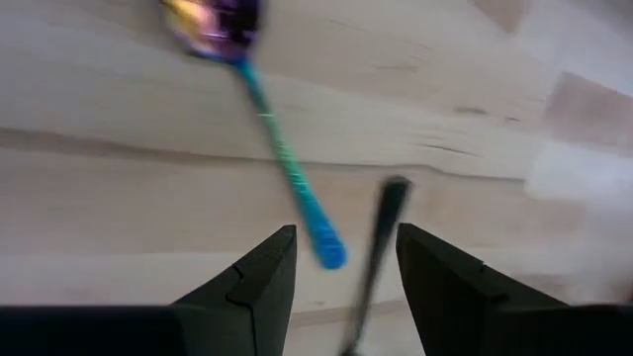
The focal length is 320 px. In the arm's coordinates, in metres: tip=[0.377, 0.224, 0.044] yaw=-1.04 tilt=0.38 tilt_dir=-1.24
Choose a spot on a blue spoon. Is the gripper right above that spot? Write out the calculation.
Blue spoon: at (288, 169)
Where the gripper would land: (297, 175)
Offset right in the image: about -0.005 m
Offset up in the image: about 0.004 m
Image right, in the arm's axes = (cos(yaw), sin(yaw)) = (cos(-1.04), sin(-1.04)) = (0.506, -0.862)
Image up, in the arm's axes = (-sin(yaw), cos(yaw)) = (0.862, 0.506)
Move = offset right * image right + offset up * image up = -0.005 * (0.506, -0.862) + 0.004 * (0.862, 0.506) = (0.001, 0.006) m
Goal = tip + move = (0.377, 0.224) + (0.001, 0.006) = (0.378, 0.230) m
Distance to move = sqrt(0.001^2 + 0.006^2) = 0.006 m
Lined up (within 0.02 m)? 0.006 < 0.02, so yes
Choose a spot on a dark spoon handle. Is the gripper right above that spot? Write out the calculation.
Dark spoon handle: at (384, 235)
Where the gripper would land: (297, 175)
Offset right in the image: about 0.054 m
Offset up in the image: about -0.049 m
Image right, in the arm's axes = (cos(yaw), sin(yaw)) = (cos(-1.04), sin(-1.04)) = (0.506, -0.862)
Image up, in the arm's axes = (-sin(yaw), cos(yaw)) = (0.862, 0.506)
Move = offset right * image right + offset up * image up = 0.054 * (0.506, -0.862) + (-0.049) * (0.862, 0.506) = (-0.015, -0.071) m
Goal = tip + move = (0.377, 0.224) + (-0.015, -0.071) = (0.362, 0.153) m
Distance to move = sqrt((-0.015)^2 + (-0.071)^2) = 0.073 m
Lined up (within 0.02 m)? 0.073 >= 0.02, so no
